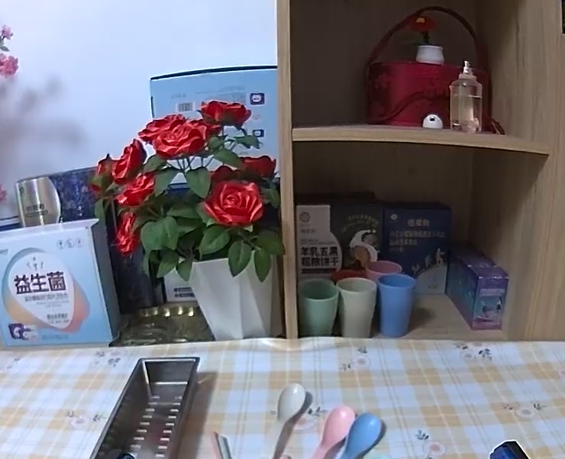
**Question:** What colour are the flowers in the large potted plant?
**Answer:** Red

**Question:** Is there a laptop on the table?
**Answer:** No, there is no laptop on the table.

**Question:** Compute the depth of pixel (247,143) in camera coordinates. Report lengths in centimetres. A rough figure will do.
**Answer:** 72 centimeters

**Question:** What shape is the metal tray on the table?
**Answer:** The metal tray is a long rectangle.

